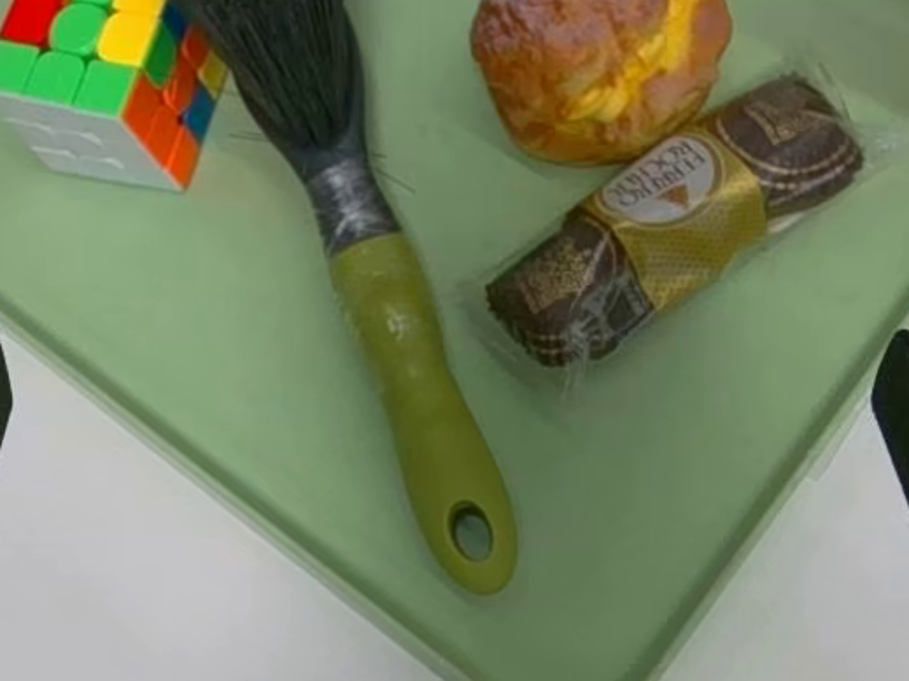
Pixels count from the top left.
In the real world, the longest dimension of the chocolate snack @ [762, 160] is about 0.11 metres.
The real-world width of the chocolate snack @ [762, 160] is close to 0.04 metres.
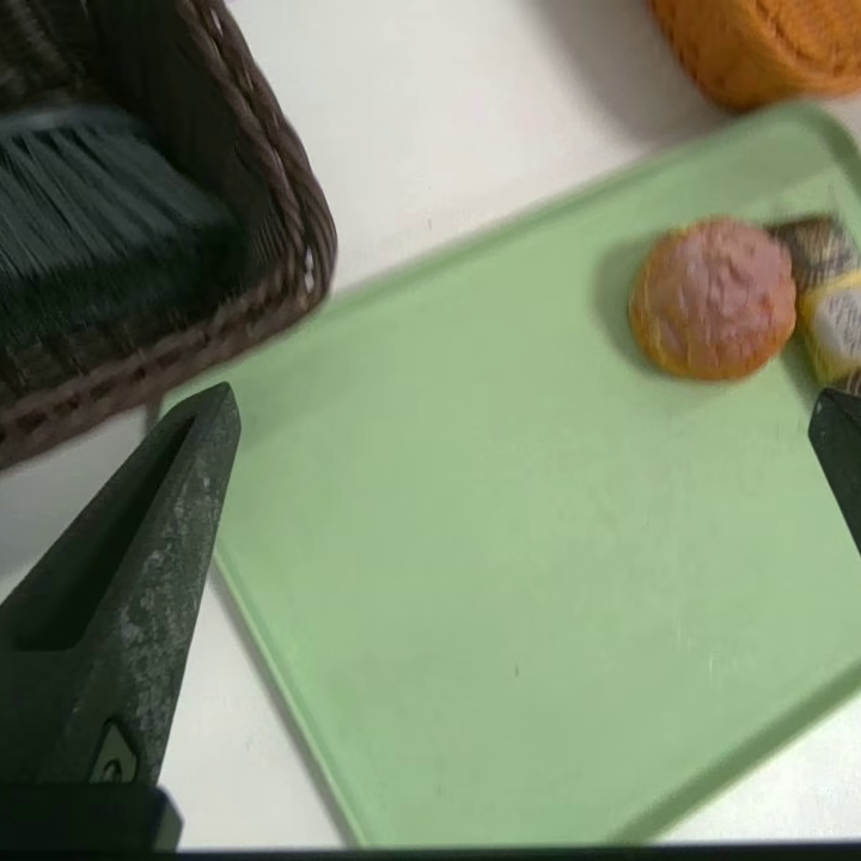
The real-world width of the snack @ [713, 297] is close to 0.07 metres.
